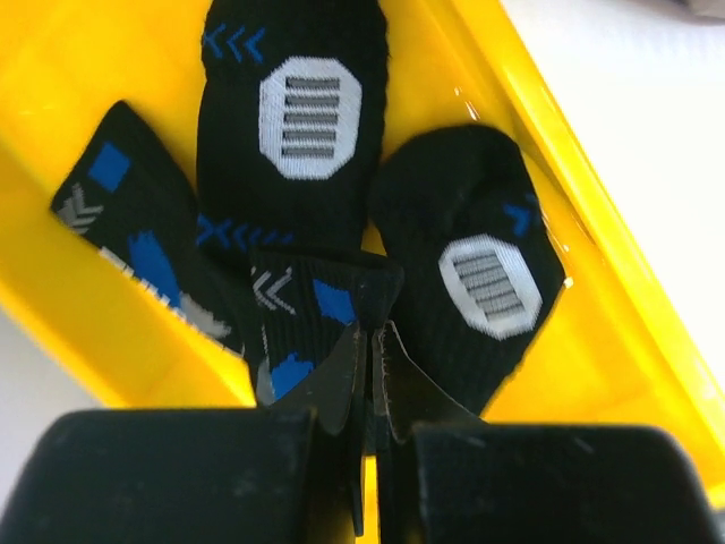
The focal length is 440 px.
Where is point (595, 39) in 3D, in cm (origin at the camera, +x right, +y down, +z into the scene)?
(9.8, -10.1, 18.9)

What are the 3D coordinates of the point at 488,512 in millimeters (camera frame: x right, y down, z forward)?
(8, 16, 29)

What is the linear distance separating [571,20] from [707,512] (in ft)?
0.693

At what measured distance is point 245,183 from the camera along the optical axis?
20.8 cm

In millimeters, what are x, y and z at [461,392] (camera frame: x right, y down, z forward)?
(42, 54, 198)

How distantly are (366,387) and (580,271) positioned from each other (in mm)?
169

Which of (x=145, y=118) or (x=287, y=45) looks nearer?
(x=287, y=45)

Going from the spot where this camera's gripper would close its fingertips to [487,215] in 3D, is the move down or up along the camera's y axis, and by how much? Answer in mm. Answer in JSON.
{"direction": "up", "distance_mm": 44}

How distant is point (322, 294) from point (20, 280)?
0.162 metres

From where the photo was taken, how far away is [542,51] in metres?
0.194

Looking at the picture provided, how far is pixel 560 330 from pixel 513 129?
109 mm

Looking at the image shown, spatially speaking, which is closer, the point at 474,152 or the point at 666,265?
the point at 474,152

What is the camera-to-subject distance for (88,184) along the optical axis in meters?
0.224

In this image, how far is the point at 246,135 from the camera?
0.201 metres

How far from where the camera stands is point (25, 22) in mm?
208

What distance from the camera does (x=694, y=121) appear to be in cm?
19.7

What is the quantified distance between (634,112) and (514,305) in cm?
10.3

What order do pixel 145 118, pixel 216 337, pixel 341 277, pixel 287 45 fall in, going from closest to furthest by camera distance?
pixel 341 277, pixel 287 45, pixel 145 118, pixel 216 337

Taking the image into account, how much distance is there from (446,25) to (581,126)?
7.8 centimetres

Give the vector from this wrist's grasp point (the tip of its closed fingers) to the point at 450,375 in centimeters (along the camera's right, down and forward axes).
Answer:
(3.6, 2.7, 4.9)

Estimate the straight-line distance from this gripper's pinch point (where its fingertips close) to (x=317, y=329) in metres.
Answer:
0.025

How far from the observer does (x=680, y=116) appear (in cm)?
19.7

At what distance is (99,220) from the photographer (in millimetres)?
233

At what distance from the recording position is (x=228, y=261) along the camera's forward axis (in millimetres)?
218

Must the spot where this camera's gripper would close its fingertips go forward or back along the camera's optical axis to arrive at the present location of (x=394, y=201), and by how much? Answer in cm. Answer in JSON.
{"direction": "forward", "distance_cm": 5.1}

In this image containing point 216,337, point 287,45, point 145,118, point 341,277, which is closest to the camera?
point 341,277

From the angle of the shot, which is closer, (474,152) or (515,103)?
(515,103)
